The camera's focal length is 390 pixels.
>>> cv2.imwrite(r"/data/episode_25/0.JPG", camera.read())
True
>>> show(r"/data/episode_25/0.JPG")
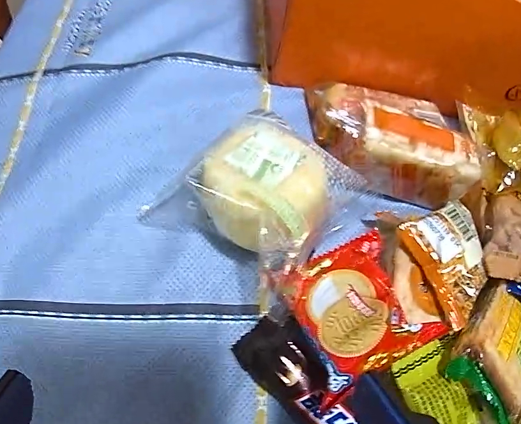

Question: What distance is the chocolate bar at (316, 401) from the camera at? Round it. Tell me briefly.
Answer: 15 centimetres from the camera.

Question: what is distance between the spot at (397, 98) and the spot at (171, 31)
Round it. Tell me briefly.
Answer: Around 16 centimetres.

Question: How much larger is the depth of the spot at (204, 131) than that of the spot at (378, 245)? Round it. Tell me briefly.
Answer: That's about 4 centimetres.

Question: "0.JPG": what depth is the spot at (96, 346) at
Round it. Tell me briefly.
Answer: It's about 17 centimetres away.

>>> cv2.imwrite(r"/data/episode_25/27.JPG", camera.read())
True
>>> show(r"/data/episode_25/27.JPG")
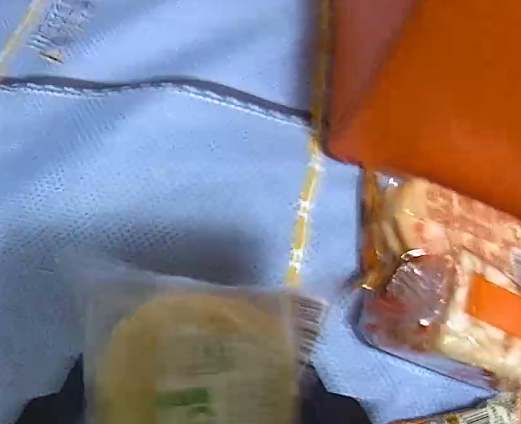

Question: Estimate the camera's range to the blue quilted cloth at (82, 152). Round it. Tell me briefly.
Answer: About 15 centimetres from the camera.

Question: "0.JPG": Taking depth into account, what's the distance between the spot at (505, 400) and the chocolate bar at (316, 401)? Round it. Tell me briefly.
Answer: About 10 centimetres, straight-line.

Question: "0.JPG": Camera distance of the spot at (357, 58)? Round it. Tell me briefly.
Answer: I'd estimate 22 centimetres.

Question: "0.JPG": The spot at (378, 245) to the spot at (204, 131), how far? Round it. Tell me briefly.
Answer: Looks like 12 centimetres.

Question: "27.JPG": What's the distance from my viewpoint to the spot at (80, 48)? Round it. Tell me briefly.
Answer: 17 centimetres or so.

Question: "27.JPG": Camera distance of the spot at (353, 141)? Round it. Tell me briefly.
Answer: About 15 centimetres.

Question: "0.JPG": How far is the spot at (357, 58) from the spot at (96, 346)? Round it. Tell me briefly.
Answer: The distance is about 22 centimetres.

